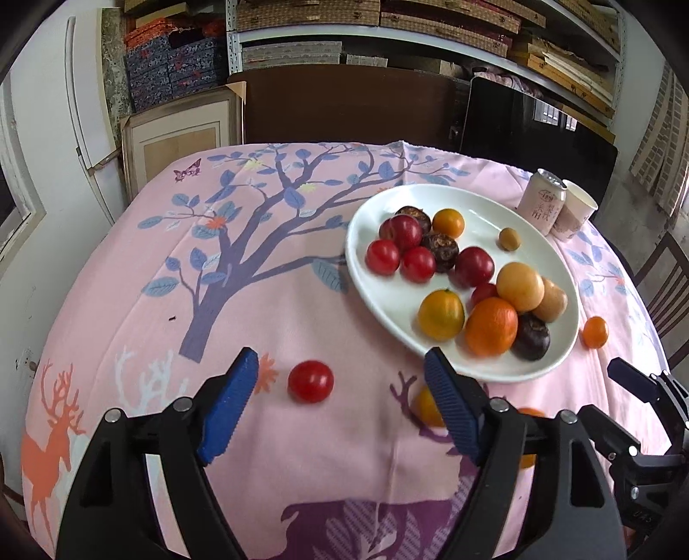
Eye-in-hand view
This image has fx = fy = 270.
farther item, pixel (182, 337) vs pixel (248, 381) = pixel (182, 337)
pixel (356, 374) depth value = 186 millimeters
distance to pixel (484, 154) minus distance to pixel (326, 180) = 500 millimeters
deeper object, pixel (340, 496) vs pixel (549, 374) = pixel (549, 374)
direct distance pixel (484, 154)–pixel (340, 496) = 1151 millimeters
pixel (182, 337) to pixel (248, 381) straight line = 135 millimeters
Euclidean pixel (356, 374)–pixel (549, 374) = 186 millimeters
